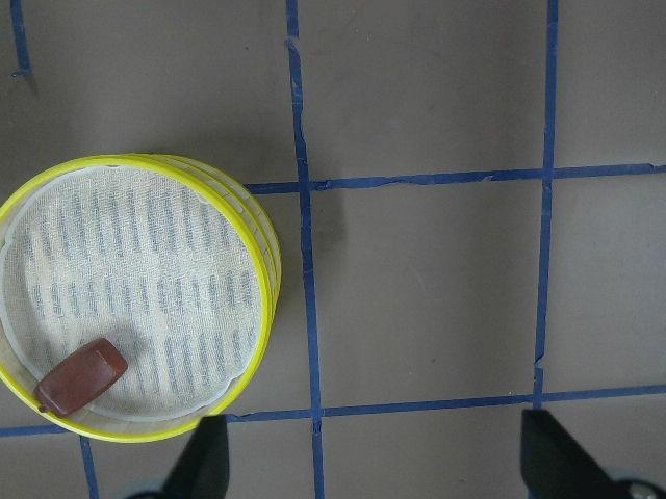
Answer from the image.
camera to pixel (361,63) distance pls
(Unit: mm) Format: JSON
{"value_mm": 439}
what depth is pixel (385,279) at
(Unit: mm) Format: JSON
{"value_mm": 481}
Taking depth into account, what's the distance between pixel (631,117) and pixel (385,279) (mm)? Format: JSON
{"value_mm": 279}
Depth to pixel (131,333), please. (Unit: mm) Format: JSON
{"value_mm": 396}
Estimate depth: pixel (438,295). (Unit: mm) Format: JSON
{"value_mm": 486}
